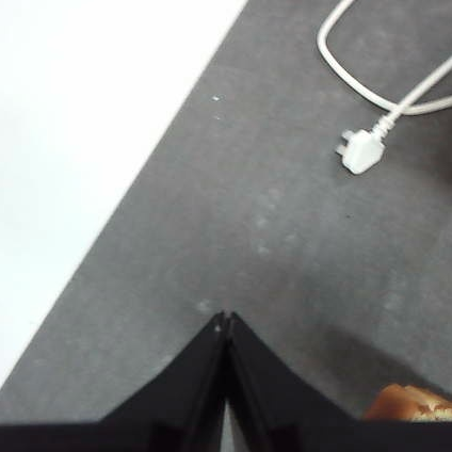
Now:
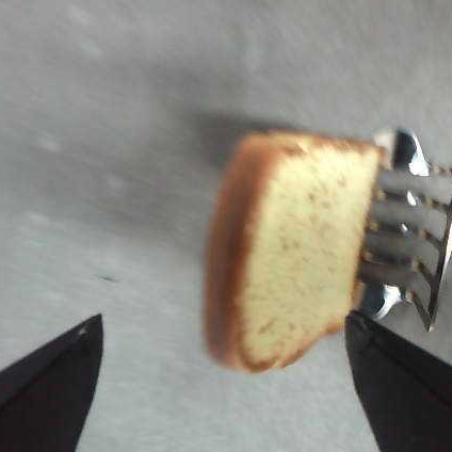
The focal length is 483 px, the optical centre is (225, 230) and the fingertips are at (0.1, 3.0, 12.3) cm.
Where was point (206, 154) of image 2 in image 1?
[329, 362]
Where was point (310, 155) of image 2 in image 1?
[434, 414]
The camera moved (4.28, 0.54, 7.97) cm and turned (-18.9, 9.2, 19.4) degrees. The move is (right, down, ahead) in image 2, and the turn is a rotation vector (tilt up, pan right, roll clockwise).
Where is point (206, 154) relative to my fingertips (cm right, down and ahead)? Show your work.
In image 1: (329, 362)
Lens distortion: small
Corrected for the turn = (329, 362) rotated by (18.9, -9.2, -19.4) degrees = (259, 174)
Shift in x = 259 - 206 = 53 px
Pixels from centre = 259 - 225 = 34 px
Depth = (focal length × move right - pixels from centre × move ahead) / shift = (483 × 4.28 - 34 × 7.97) / 53 = (2067.24 - 270.98) / 53 = 1796.26 / 53 = 33.9 cm
Right of the camera = (x - centre x) × depth / focal length = (206 - 225) × 33.9 / 483 = -1.3 cm
Down from the camera = (y - centre y) × depth / focal length = (154 - 230) × 33.9 / 483 = -5.3 cm
Offset = (right, down, depth) - fingertips = (-1.3, -5.3, 33.9) - (0.1, 3.0, 12.3) = (-1.4, -8.3, 21.6) cm
If I closed now, would that point be between the fingertips? no
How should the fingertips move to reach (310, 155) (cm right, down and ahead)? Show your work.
In image 1: (434, 414)
Lens distortion: small
Corrected for the turn = (434, 414) rotated by (18.9, -9.2, -19.4) degrees = (359, 185)
Shift in x = 359 - 310 = 49 px
Pixels from centre = 359 - 225 = 134 px
Depth = (focal length × move right - pixels from centre × move ahead) / shift = (483 × 4.28 - 134 × 7.97) / 49 = (2067.24 - 1067.98) / 49 = 999.26 / 49 = 20.4 cm
Right of the camera = (x - centre x) × depth / focal length = (310 - 225) × 20.4 / 483 = 3.6 cm
Down from the camera = (y - centre y) × depth / focal length = (155 - 230) × 20.4 / 483 = -3.2 cm
Offset = (right, down, depth) - fingertips = (3.6, -3.2, 20.4) - (0.1, 3.0, 12.3) = (3.5, -6.2, 8.1) cm
If I closed now, would that point be between the fingertips? no
